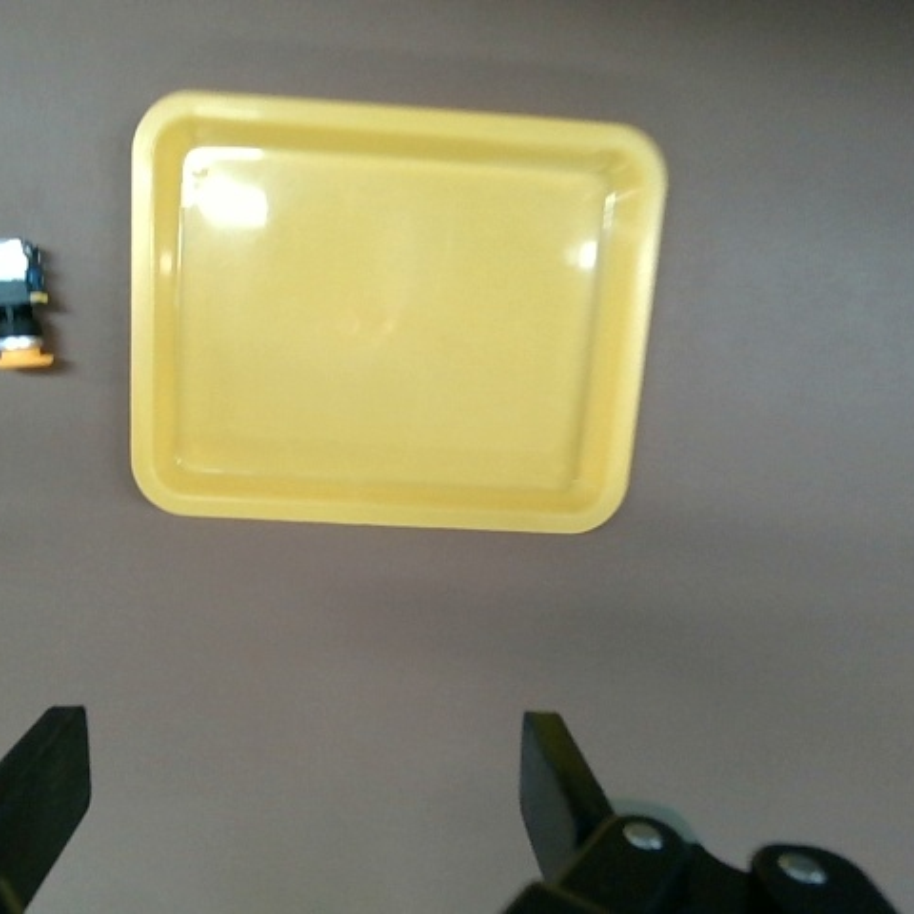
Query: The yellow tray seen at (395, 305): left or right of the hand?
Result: right
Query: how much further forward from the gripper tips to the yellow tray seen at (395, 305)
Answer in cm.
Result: approx. 35.0 centimetres
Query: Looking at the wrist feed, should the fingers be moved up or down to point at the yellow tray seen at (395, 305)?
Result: up
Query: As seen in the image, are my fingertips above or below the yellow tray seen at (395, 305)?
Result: below
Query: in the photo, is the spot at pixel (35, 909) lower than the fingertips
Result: yes
